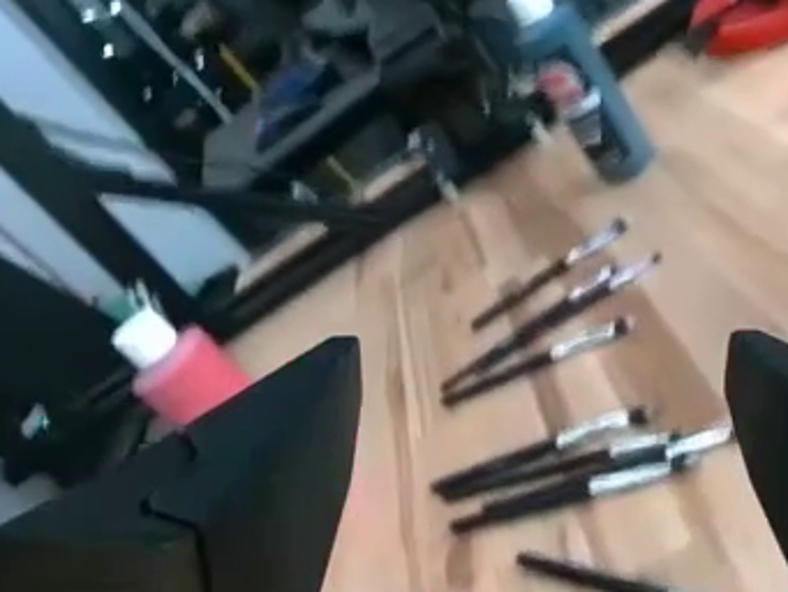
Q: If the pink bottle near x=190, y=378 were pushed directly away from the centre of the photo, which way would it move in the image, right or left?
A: Left
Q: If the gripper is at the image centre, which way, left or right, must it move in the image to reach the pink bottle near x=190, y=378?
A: Left
